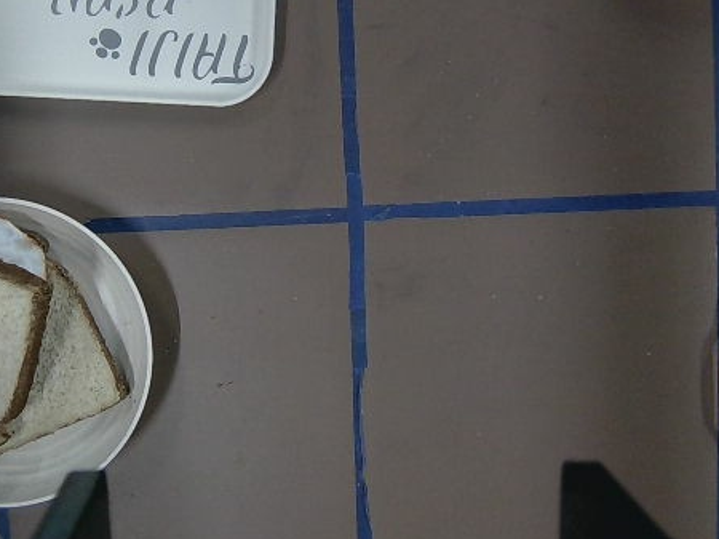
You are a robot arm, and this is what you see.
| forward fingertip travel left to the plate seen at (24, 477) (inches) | 12.3 |
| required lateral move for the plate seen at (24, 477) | left |
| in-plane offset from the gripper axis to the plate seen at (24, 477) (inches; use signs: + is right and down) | [-7.0, 5.9] |
